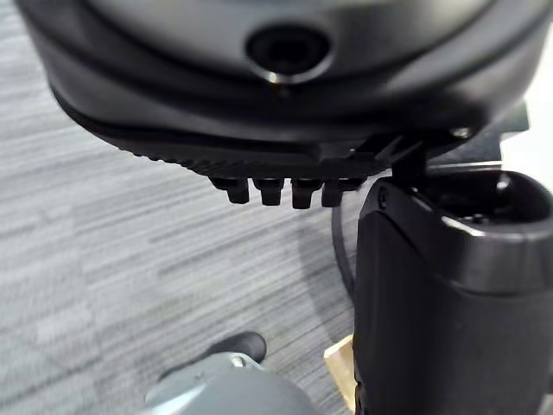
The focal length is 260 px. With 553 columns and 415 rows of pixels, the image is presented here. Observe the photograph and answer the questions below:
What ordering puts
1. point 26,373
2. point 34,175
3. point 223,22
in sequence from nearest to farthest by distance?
point 223,22 < point 26,373 < point 34,175

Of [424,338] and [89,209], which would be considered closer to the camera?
[424,338]

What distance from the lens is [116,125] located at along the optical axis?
57 millimetres

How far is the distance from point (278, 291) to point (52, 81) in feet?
1.805

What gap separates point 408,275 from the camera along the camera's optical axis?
0.056 meters

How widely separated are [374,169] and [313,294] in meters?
0.544

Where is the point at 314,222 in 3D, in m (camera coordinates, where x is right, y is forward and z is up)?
(0.066, 0.640, -0.001)

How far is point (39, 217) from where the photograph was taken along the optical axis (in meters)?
0.512

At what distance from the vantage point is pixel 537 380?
0.046 m

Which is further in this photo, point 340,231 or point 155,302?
point 340,231

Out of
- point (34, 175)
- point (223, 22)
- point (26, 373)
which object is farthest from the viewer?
point (34, 175)

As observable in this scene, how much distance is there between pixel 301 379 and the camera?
20.62 inches

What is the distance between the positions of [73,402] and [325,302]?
19.49 inches

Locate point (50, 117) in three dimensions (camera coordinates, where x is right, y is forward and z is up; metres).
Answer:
(-0.540, 0.578, 0.241)

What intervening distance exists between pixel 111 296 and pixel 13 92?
0.542 m

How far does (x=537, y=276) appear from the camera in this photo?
42mm

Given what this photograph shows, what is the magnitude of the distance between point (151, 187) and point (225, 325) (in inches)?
13.54

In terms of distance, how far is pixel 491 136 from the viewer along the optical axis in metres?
0.056

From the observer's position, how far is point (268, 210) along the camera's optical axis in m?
0.623

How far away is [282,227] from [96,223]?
391 millimetres

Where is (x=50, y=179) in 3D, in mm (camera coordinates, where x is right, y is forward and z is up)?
(-500, 538, 91)

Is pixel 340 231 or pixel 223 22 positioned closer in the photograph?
pixel 223 22

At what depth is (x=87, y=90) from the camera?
0.161 ft
